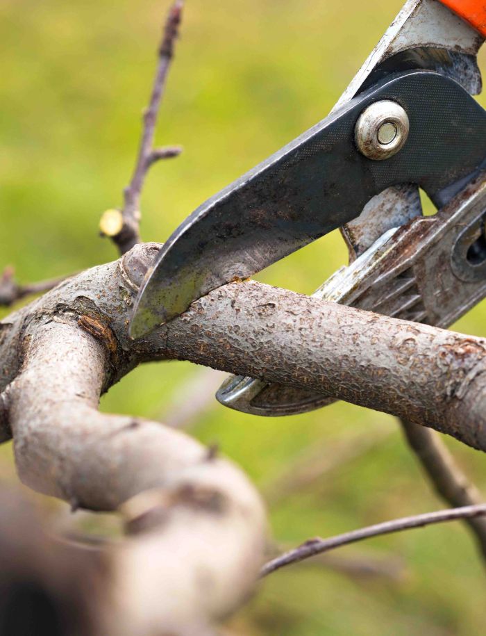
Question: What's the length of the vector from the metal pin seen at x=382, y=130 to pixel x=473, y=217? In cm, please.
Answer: 2.7 centimeters

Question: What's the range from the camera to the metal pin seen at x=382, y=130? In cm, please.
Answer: 24.2 centimeters

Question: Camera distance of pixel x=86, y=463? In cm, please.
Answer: 20.9 centimeters

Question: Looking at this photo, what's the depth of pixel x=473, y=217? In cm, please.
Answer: 25.1 centimeters

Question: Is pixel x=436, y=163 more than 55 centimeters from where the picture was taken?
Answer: no

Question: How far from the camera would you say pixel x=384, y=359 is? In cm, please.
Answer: 23.0 centimeters

